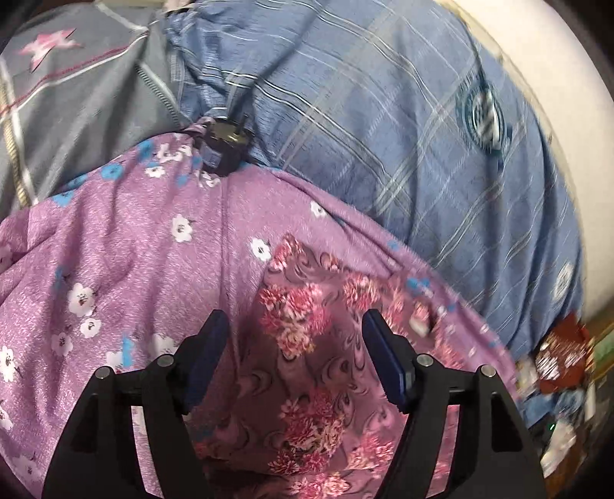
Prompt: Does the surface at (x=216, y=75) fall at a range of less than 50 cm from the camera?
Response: yes

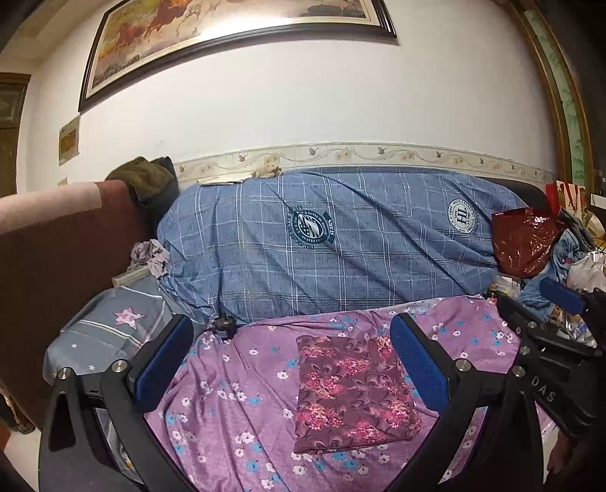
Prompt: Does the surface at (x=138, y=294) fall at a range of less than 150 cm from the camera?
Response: yes

